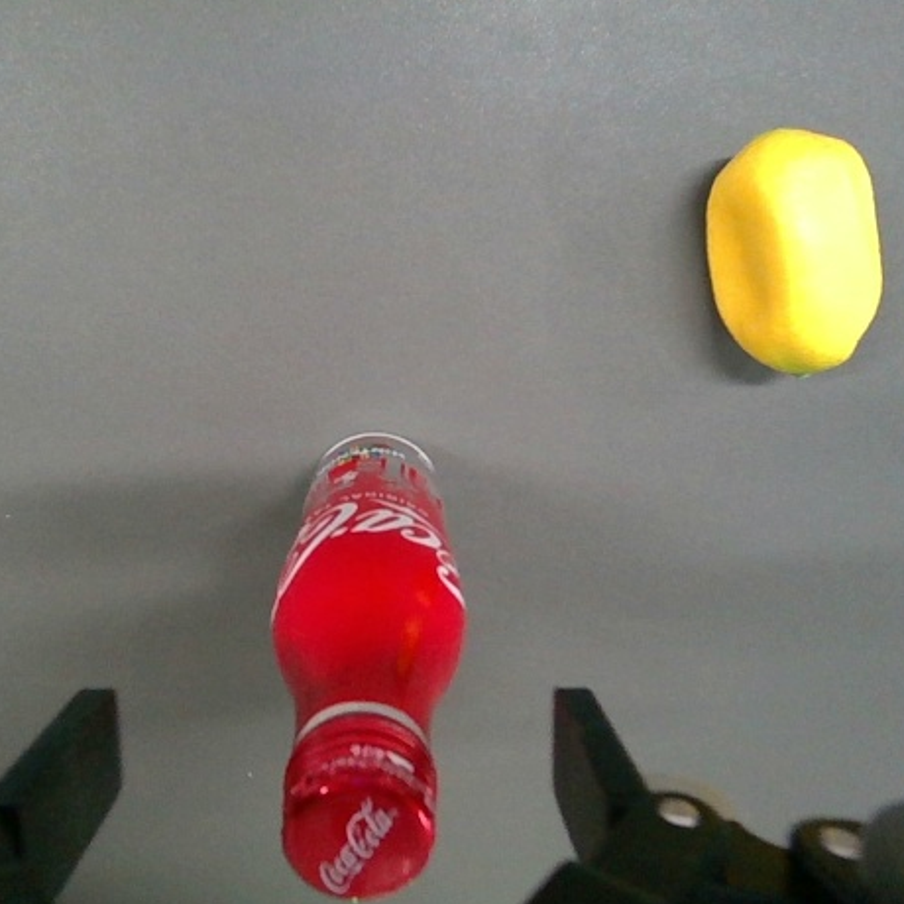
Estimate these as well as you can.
<question>Suppose a sheet of paper hides the photo's left half. Would most of the yellow lemon be hidden?</question>
<answer>no</answer>
<question>Which way should the yellow lemon slide to get farther from the centre of the photo, right or left?</question>
<answer>right</answer>
<question>If the camera fired its flash, would the coke bottle located at 368,621 catch less of that light than the yellow lemon?</question>
<answer>no</answer>
